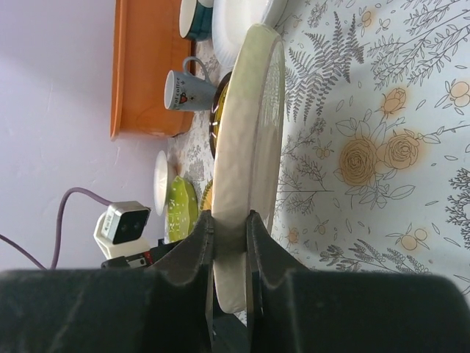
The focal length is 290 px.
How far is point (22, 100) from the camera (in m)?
0.76
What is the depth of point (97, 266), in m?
0.86
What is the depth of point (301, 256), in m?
0.31
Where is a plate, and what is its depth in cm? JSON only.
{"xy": [250, 130], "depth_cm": 11.9}
